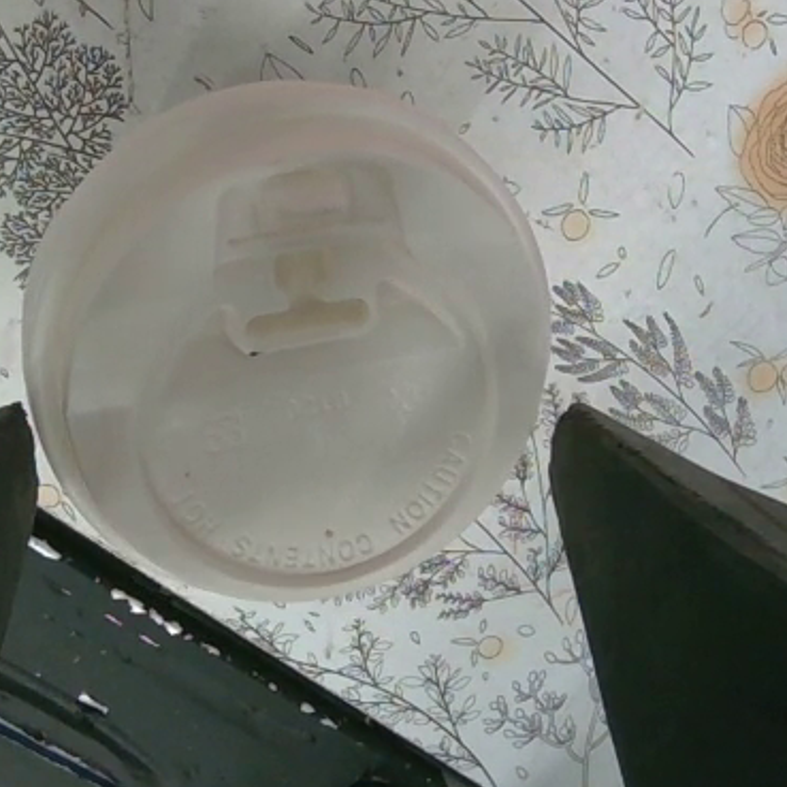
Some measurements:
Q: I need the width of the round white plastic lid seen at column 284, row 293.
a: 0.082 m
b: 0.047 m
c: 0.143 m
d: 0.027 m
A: a
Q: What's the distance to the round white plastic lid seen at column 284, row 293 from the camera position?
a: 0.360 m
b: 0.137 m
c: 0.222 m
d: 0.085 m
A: b
